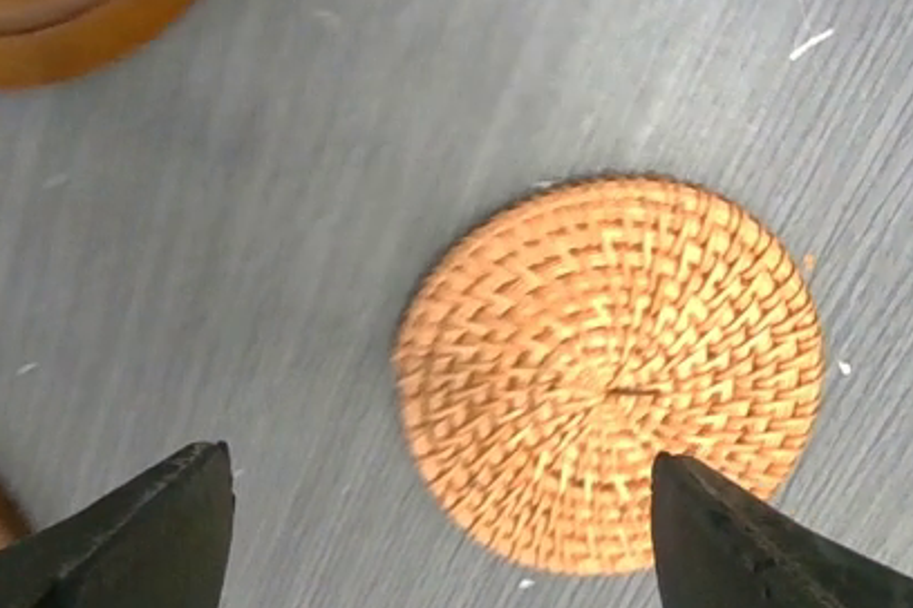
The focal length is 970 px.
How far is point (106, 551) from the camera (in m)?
0.10
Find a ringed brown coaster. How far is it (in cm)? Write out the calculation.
Position in the image: (609, 343)
Edge pixels: (423, 477), (792, 262)
Size in pixels = sqrt((792 - 423)^2 + (477 - 262)^2) = 427 px
Real size ≈ 9.6 cm
Depth = focal length * real size / size in pixels = 970 * 9.6 / 427 = 21.8 cm
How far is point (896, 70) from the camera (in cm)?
20.1
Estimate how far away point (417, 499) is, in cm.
23.6
